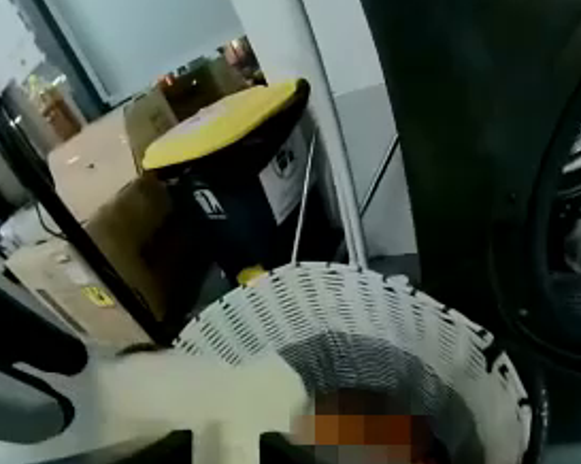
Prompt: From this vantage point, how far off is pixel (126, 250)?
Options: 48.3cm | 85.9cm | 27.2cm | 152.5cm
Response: 85.9cm

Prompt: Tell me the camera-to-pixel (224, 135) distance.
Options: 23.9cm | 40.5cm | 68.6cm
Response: 68.6cm

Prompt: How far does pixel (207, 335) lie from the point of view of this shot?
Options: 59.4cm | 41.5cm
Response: 41.5cm

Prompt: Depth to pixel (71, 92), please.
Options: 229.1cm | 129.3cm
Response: 129.3cm

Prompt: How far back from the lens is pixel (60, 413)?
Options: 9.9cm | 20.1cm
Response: 9.9cm

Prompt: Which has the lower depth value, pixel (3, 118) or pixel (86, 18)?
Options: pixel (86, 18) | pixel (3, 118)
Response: pixel (3, 118)

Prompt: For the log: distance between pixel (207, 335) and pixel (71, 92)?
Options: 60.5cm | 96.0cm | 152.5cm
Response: 152.5cm

